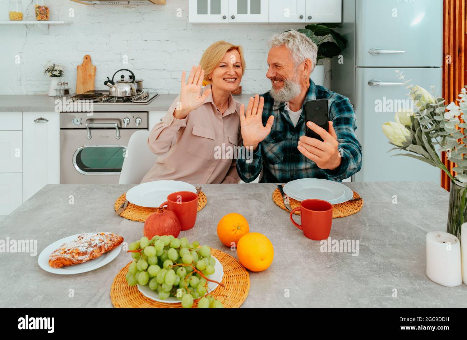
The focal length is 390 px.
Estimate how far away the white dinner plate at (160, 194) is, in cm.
142.5
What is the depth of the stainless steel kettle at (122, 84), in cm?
304.7
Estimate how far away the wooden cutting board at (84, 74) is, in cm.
346.3
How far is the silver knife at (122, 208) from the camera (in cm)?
127.8
